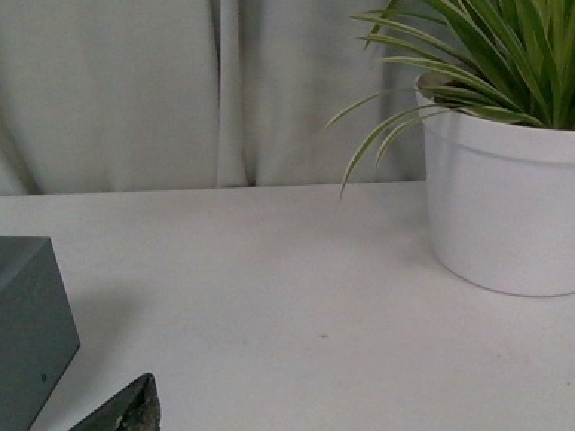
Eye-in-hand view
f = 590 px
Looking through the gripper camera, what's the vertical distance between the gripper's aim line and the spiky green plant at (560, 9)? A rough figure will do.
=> Roughly 20 mm up.
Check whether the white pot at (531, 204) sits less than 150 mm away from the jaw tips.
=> no
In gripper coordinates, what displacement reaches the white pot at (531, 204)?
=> Move 113 mm right, 98 mm down and 283 mm forward.
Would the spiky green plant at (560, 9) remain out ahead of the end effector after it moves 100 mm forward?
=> yes
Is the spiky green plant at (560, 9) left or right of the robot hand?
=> Right, I think.
